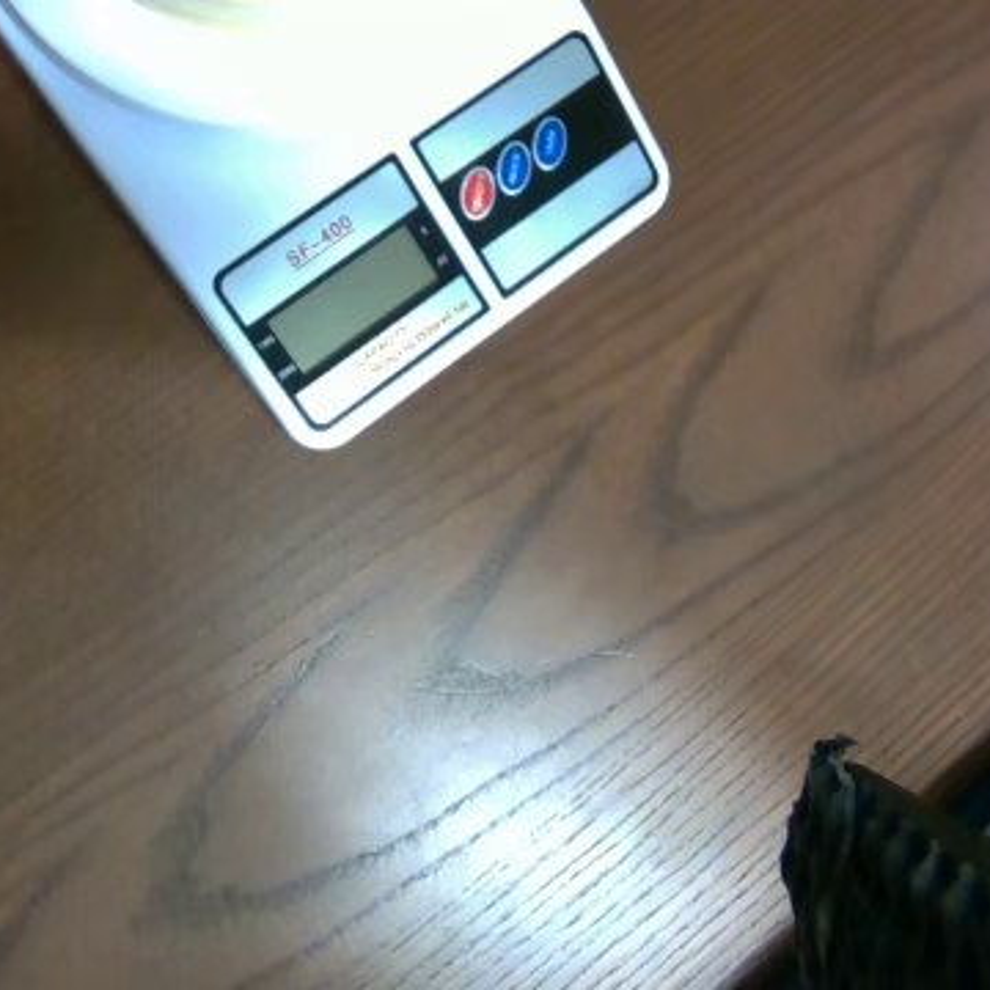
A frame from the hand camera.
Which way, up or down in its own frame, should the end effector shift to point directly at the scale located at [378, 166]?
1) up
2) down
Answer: 1) up
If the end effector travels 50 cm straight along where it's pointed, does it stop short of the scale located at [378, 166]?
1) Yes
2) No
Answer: 2) No
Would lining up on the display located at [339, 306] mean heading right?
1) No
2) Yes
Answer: 1) No
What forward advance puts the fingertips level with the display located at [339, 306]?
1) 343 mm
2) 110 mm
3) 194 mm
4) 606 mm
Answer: 3) 194 mm
